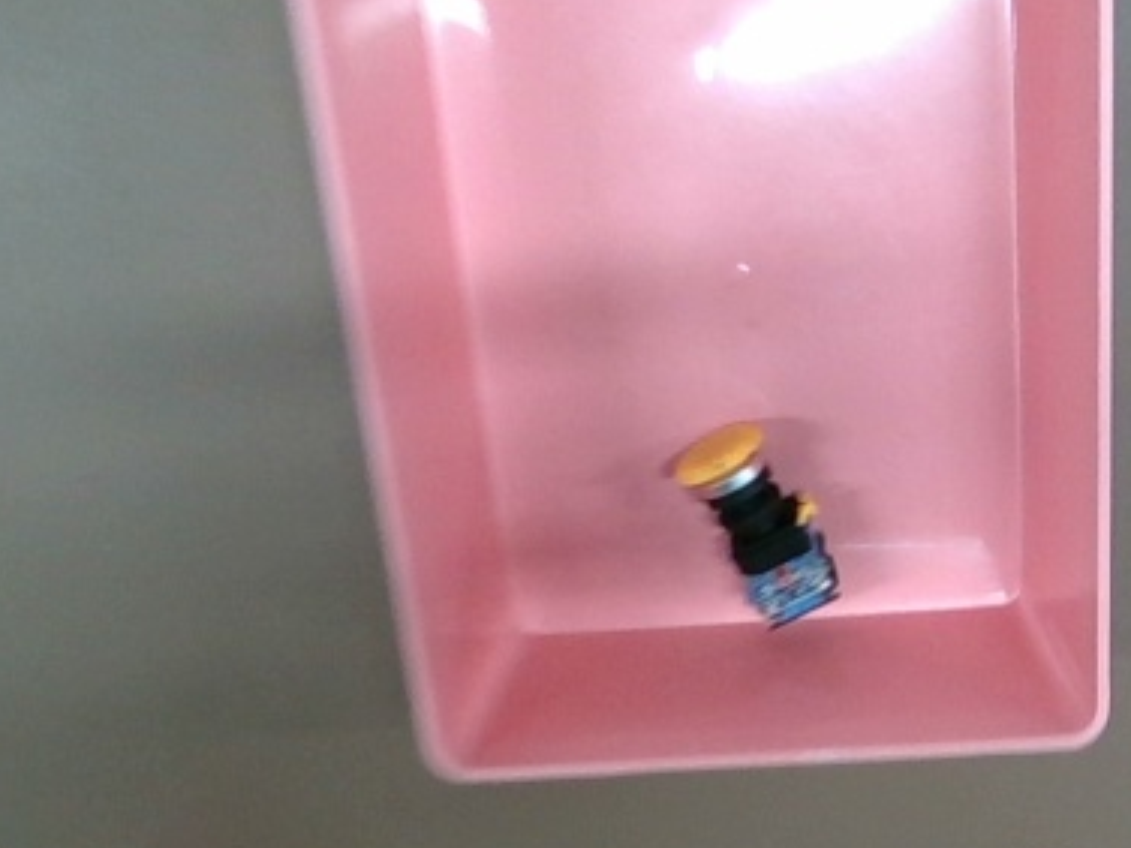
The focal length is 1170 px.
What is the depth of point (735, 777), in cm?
52.8
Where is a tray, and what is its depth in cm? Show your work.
Pixel: (1072, 278)
Endpoints: (339, 275), (1111, 236)
Size in the image = sqrt((1111 - 339)**2 + (275 - 236)**2) = 773 px
Real size ~ 24.4 cm
Distance from the camera = focal length * real size / size in the image = 1170 * 24.4 / 773 = 36.9 cm
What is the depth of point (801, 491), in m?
0.487
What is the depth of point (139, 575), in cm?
50.9
